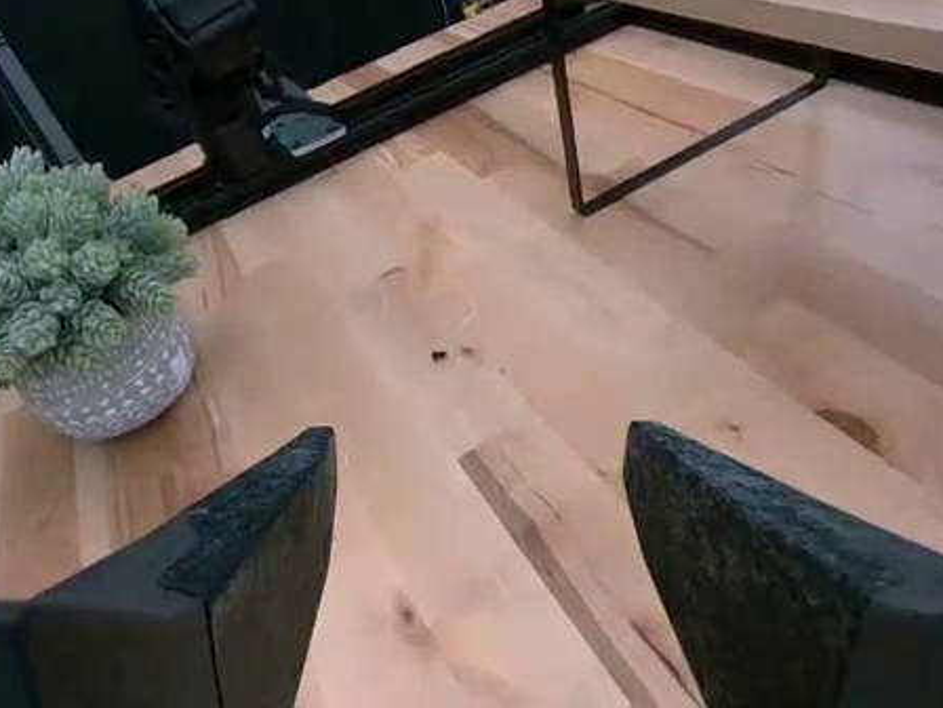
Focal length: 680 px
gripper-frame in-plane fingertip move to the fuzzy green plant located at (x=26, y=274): 19.2 cm left, then 3.0 cm down.
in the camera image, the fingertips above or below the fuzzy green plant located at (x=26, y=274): Below.
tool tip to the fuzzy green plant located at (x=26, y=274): 28.4 cm.
